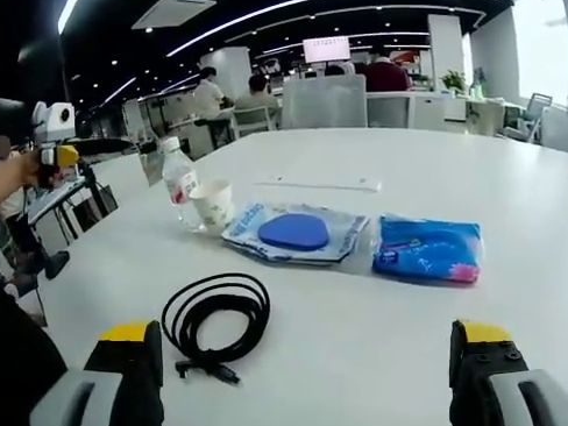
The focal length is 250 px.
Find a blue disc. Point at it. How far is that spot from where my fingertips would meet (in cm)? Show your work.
Where the fingertips would meet: at (319, 315), depth ≈ 12.8 cm
Blue disc: at (304, 233), depth ≈ 36.5 cm
Ahead = object depth - fingertip depth = 36.5 - 12.8 = 23.7 cm
Right of the fingertips ≈ -0.4 cm
Down from the fingertips ≈ -2.8 cm
Straight-line distance = sqrt(ahead^2 + right^2 + down^2) = sqrt(23.7^2 + (-0.4)^2 + (-2.8)^2) = 23.9 cm
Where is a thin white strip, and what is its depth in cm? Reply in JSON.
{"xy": [231, 23], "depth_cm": 356.5}
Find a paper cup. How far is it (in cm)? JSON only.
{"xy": [211, 198], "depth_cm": 37.3}
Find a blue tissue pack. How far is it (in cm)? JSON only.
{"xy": [435, 250], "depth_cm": 25.9}
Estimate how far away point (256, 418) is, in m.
0.155
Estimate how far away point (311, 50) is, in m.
2.660
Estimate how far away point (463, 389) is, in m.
0.062
